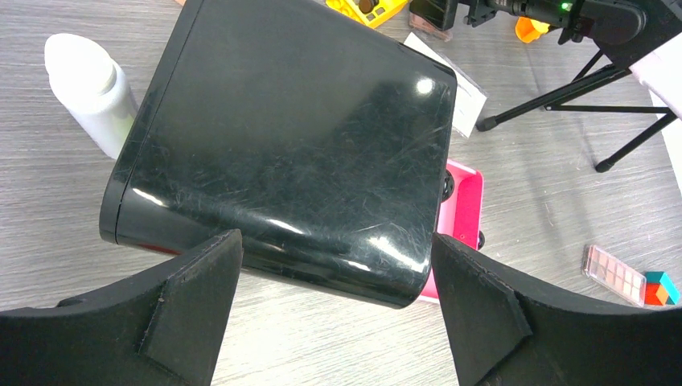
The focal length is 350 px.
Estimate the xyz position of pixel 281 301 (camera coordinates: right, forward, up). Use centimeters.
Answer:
(-6.3, 36.3, -11.1)

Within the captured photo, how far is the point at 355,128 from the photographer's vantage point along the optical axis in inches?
8.68

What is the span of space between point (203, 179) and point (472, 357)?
0.14 metres

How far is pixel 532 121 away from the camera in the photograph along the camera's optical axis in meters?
0.56

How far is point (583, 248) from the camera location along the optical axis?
54.7 cm

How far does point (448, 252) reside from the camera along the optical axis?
124 mm

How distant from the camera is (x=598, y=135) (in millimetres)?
615

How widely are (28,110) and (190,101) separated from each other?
9.54 inches

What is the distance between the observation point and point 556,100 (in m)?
0.47

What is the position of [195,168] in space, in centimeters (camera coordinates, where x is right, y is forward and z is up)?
(-7.5, 17.8, 1.4)

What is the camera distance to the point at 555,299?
0.07 meters

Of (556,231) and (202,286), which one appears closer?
(202,286)

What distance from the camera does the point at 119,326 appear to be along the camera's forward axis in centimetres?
6.7

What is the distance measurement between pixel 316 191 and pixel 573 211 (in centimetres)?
52.5

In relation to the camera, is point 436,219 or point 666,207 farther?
point 666,207

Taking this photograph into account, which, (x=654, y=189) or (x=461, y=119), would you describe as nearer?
(x=461, y=119)

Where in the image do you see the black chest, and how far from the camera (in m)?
(281, 137), 0.201 m

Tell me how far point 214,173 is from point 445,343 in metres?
0.37
